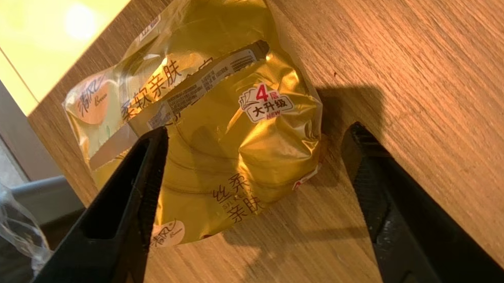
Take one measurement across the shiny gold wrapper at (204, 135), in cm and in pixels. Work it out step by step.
Physical span ~ 13.1 cm
Endpoints: (146, 29), (249, 217)
Span in the image = sqrt((249 - 146)**2 + (217 - 29)**2) = 214 px
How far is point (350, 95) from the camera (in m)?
0.206
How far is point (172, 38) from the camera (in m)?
0.171
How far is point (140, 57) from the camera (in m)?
0.185
